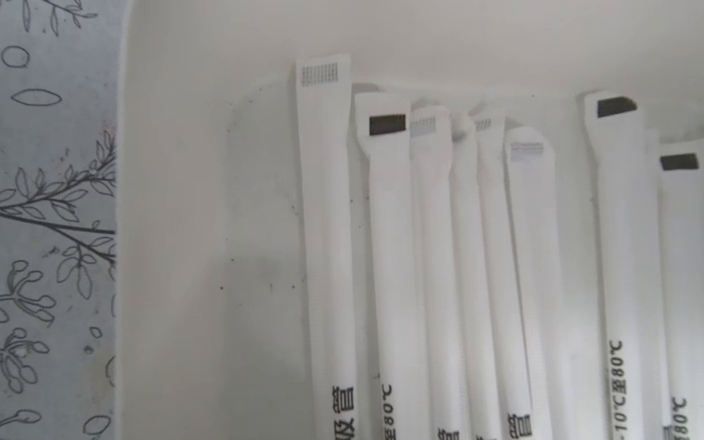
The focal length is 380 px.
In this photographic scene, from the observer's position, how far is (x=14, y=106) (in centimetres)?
10.2

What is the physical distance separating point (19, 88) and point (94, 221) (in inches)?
1.47

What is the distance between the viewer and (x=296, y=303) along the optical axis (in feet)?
0.332

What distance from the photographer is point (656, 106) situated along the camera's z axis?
127 mm

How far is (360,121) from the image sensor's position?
11.1 centimetres

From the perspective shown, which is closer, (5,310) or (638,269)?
(5,310)

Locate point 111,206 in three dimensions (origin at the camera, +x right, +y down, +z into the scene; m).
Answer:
(-0.063, -0.003, 0.101)

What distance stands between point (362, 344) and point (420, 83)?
0.235 ft

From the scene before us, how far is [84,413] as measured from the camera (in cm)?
9.1

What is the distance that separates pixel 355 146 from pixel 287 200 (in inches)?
0.93

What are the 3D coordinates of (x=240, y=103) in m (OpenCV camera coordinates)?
(-0.030, -0.029, 0.109)

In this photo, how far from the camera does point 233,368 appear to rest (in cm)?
9.6

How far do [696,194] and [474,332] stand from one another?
0.083 meters

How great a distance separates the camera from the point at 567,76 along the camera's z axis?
11.7cm

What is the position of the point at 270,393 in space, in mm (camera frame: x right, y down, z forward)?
(-21, 43, 96)

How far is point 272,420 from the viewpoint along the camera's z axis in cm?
9.5

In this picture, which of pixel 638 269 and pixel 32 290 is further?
pixel 638 269

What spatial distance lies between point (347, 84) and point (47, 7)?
8.1 cm

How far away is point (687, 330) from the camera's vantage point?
11.4 cm

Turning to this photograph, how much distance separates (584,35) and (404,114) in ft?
0.157
